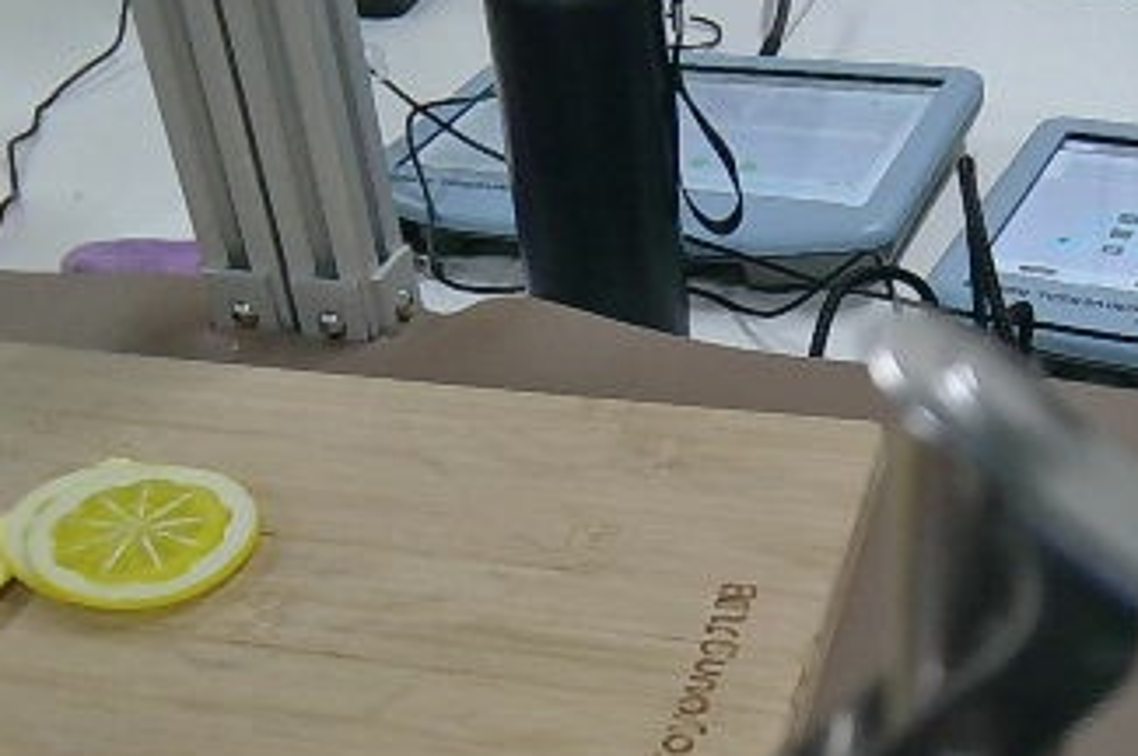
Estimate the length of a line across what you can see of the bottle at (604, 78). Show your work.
Real span: about 6.8 cm
Edge pixels: (498, 90), (668, 71)
Span in pixels = sqrt((668 - 498)^2 + (90 - 71)^2) = 171 px
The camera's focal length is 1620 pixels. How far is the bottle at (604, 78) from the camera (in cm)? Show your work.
Depth = focal length * real span / span in pixels = 1620 * 6.8 / 171 = 64.4 cm
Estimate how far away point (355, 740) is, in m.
0.38
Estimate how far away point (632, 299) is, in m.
0.69
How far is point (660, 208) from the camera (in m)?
0.68
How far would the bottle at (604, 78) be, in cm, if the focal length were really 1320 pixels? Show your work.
Depth = focal length * real span / span in pixels = 1320 * 6.8 / 171 = 52.5 cm
